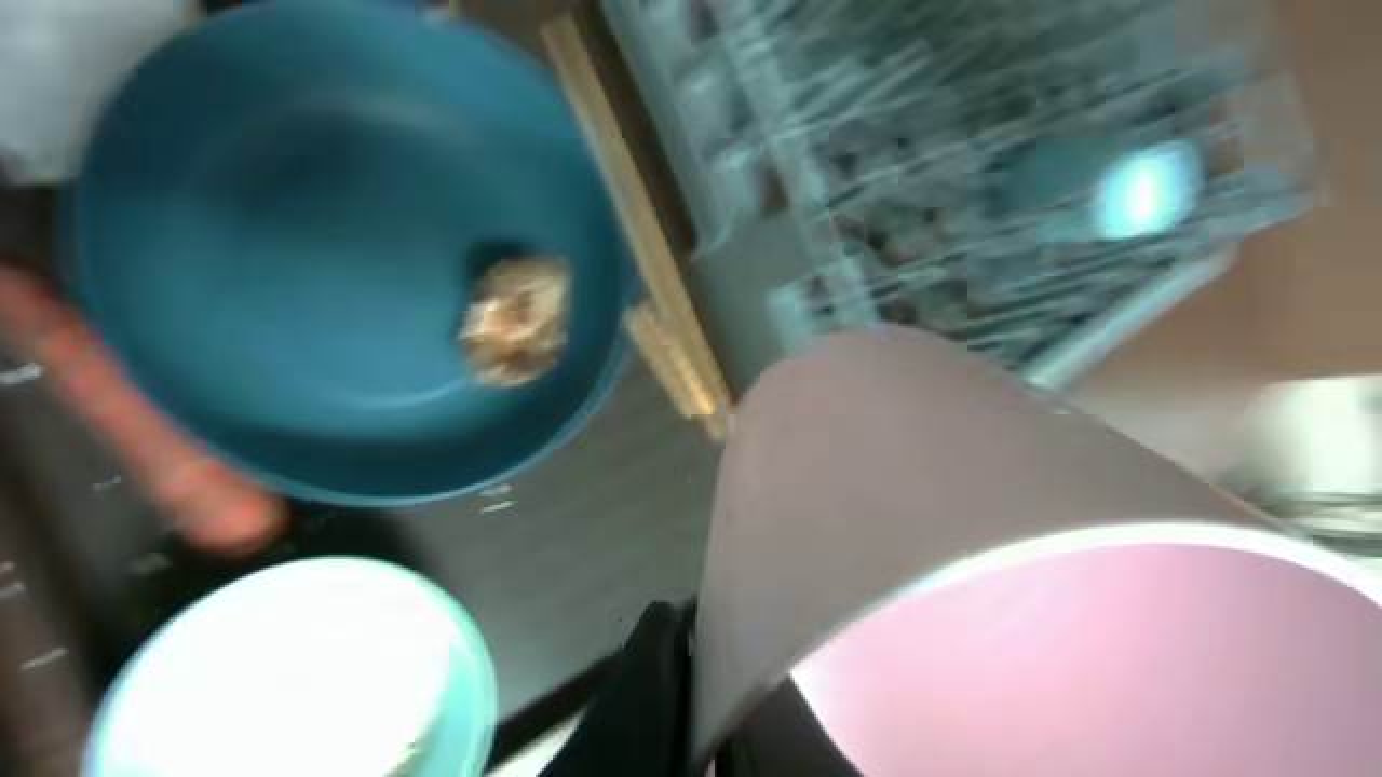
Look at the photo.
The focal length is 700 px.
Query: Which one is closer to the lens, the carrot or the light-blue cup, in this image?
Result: I'd say the carrot.
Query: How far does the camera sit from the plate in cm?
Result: It's roughly 29.7 centimetres from the lens.
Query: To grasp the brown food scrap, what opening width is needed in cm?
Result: The brown food scrap: about 4.6 centimetres.
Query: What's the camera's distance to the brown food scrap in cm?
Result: Close to 31.7 centimetres.
